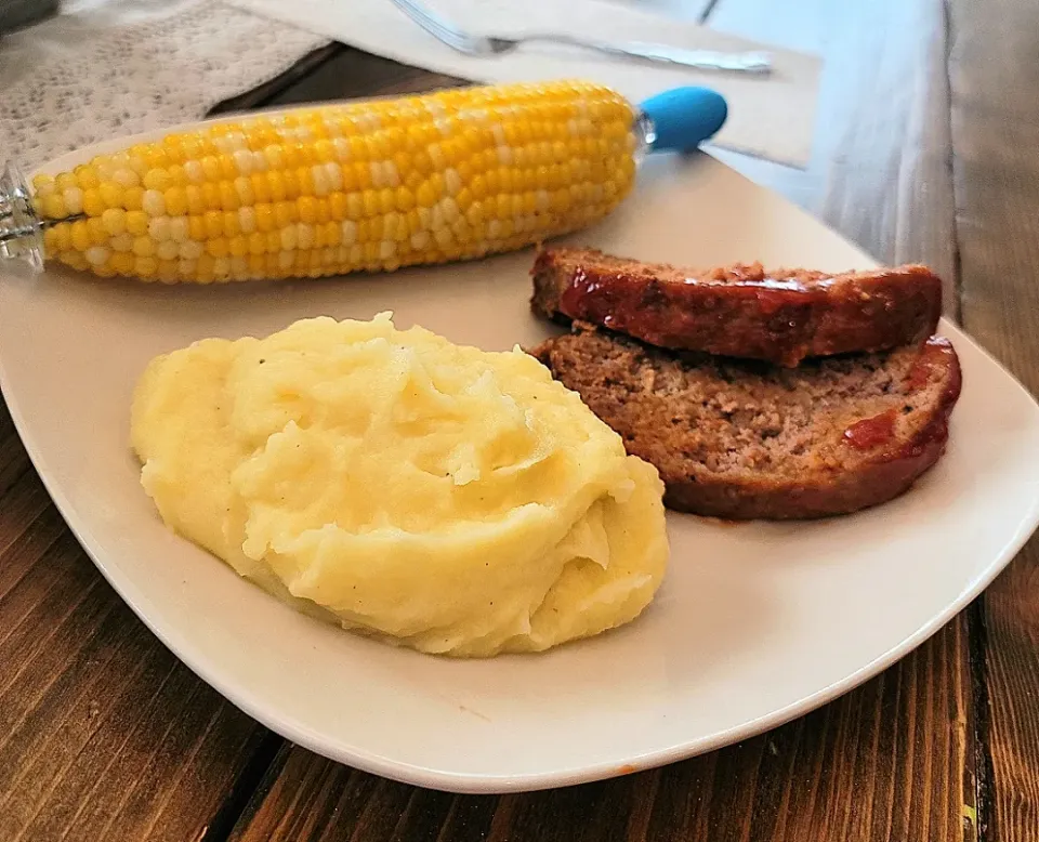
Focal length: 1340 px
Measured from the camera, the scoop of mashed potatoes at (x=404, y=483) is 30 centimeters away.
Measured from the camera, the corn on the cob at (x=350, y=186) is 37 centimeters away.
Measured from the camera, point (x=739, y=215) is 45 centimeters away.
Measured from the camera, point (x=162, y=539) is 30 centimeters away.
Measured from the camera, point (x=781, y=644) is 30 centimeters away.
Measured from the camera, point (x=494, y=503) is 30 centimeters away.
